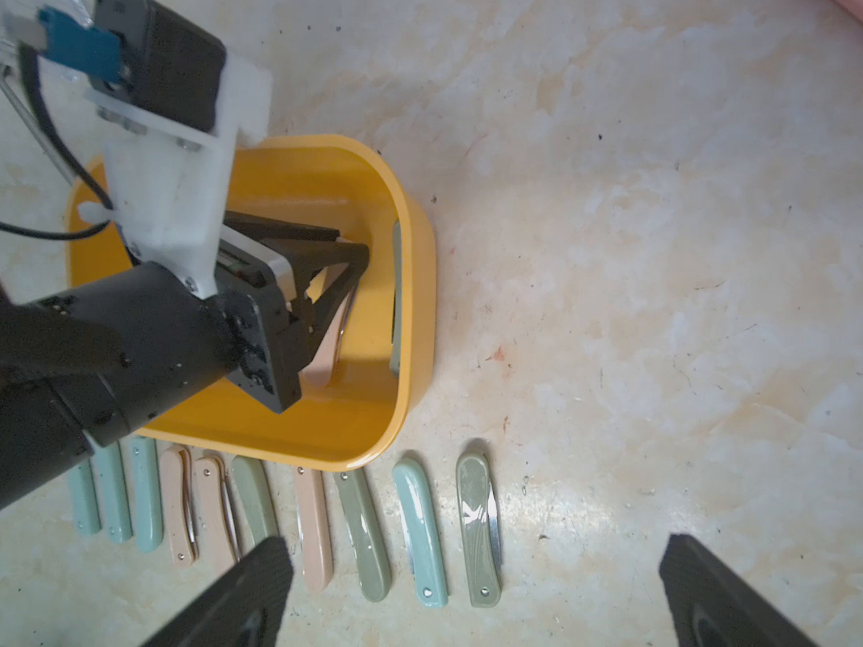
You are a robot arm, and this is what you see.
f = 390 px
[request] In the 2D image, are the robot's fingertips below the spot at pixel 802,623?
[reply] No.
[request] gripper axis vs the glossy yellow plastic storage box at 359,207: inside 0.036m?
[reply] no
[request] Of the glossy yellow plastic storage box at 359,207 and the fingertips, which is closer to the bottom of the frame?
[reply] The fingertips are nearer the bottom of the frame than the glossy yellow plastic storage box at 359,207.
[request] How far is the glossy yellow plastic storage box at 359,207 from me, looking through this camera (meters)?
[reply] That's 0.256m.
